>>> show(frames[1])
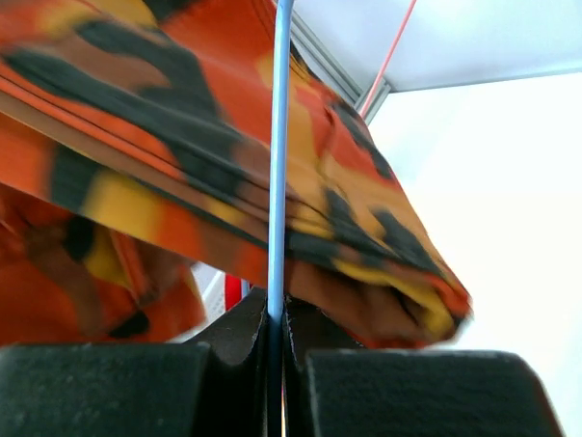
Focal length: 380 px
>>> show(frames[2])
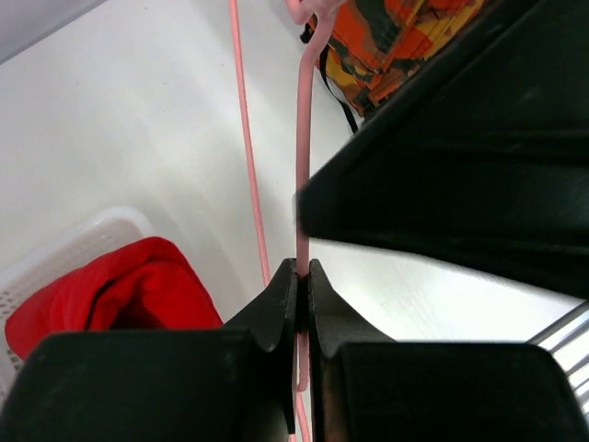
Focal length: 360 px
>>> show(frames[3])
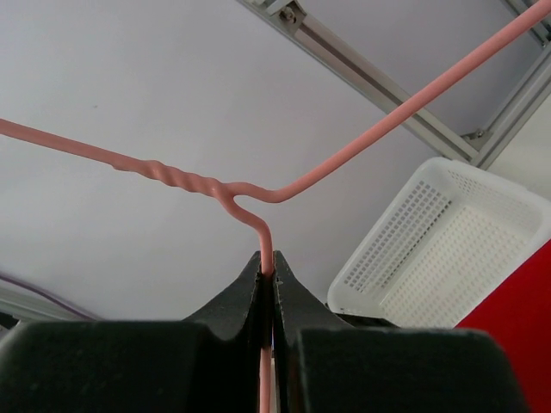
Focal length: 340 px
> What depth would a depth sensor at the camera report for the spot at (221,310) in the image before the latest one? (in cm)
45.0
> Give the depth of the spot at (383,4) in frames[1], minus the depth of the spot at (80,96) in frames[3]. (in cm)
12.1
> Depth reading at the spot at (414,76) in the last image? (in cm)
64.3
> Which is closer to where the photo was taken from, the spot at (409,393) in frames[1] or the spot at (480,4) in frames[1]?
spot at (409,393) in frames[1]
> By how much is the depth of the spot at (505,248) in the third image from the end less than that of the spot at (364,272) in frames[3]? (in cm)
17.5
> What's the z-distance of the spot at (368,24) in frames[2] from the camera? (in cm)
31.8
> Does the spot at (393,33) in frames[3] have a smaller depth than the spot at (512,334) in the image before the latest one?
No.
